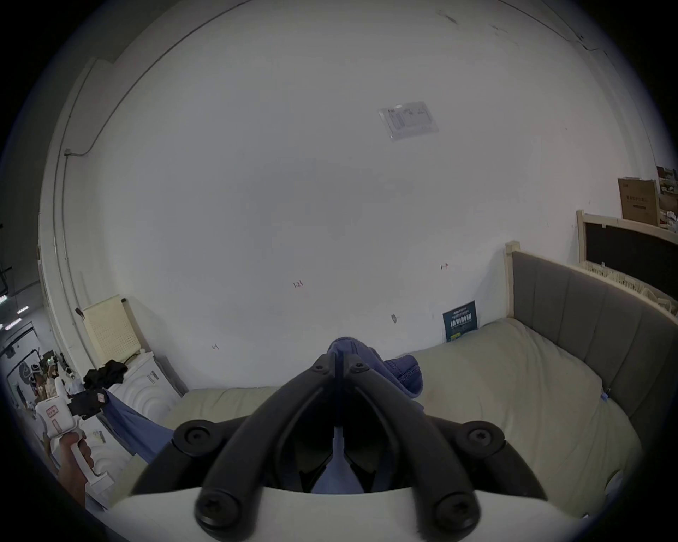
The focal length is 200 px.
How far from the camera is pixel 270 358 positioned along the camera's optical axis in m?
0.930

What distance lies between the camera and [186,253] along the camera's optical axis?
2.749 feet

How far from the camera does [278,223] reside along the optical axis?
78.0 cm

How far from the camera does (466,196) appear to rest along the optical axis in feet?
2.302

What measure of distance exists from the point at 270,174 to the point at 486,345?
1141 mm

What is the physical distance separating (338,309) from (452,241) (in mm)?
570

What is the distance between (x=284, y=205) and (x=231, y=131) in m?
0.474

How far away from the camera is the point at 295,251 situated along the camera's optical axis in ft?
2.631

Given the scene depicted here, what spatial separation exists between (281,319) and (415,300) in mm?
601

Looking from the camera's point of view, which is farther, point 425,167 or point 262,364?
point 262,364

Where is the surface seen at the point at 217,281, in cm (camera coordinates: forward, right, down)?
(85.7, -59.0, 4.7)

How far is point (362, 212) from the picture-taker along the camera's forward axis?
0.754 metres

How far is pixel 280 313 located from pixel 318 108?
921mm

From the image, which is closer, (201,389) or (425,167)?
(425,167)

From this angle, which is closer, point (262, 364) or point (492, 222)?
point (492, 222)

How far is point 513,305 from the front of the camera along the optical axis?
700 mm

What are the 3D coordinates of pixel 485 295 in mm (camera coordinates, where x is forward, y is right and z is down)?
(792, 696, 114)

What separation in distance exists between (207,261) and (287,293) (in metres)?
0.444

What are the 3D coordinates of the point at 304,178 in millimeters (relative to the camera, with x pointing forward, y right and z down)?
(735, -136, -369)

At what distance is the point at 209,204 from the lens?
0.775m

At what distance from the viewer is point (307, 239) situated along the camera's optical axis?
0.789 metres
